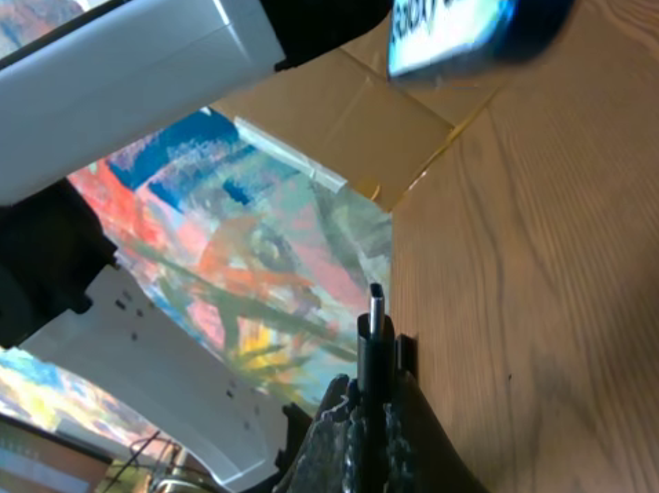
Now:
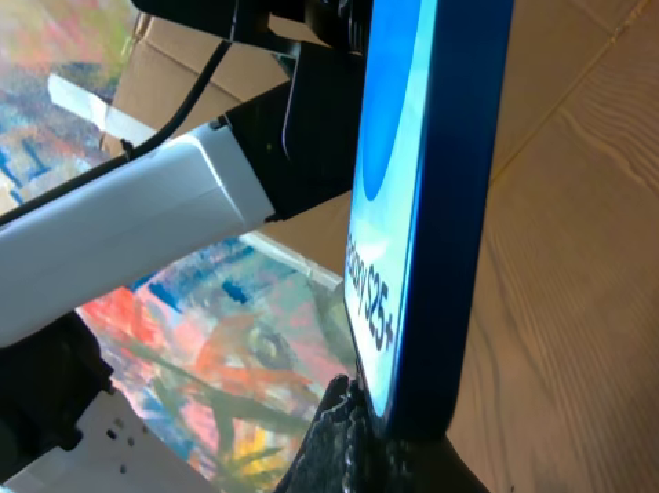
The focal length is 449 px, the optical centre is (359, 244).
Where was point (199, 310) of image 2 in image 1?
[200, 211]
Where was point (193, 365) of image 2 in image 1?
[197, 265]
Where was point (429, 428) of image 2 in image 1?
on the gripper
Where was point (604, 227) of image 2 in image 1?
[629, 122]
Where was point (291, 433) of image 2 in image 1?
[294, 331]
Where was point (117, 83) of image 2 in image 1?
out of view
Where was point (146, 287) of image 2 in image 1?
[146, 186]
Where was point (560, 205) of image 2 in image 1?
[582, 101]
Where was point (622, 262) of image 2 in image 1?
[645, 157]
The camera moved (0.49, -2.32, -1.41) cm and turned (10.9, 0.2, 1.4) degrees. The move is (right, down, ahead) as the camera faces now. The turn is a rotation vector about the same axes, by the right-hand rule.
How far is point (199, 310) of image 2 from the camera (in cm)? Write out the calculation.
Match in image 1: (200, 211)
Lens distortion: small
Corrected for the turn = (200, 211) rotated by (-10.9, -0.2, -1.4) degrees = (198, 301)
Parallax in y = 301 − 310 = -9 px, too small to triangulate
Depth by eye ≈ 96.9 cm
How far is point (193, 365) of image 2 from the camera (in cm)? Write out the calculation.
Match in image 1: (197, 265)
Lens distortion: small
Corrected for the turn = (197, 265) rotated by (-10.9, -0.2, -1.4) degrees = (192, 357)
Parallax in y = 357 − 365 = -8 px, too small to triangulate
Depth by eye ≈ 105.4 cm
